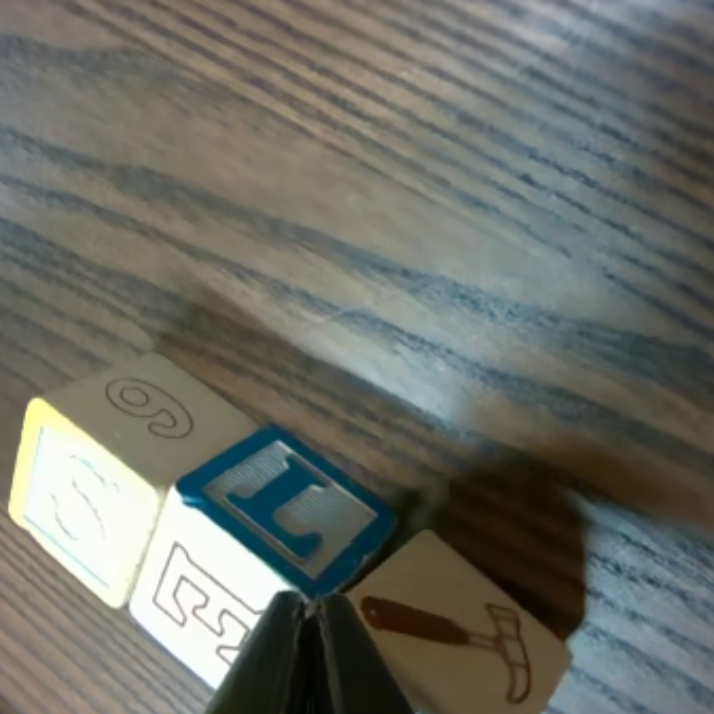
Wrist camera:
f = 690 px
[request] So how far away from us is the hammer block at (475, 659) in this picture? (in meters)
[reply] 0.098 m
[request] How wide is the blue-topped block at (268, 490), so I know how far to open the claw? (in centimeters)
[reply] 3.0 cm
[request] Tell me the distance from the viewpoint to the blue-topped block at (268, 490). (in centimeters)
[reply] 11.3 cm
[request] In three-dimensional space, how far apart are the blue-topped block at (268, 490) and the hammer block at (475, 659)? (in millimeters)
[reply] 41 mm
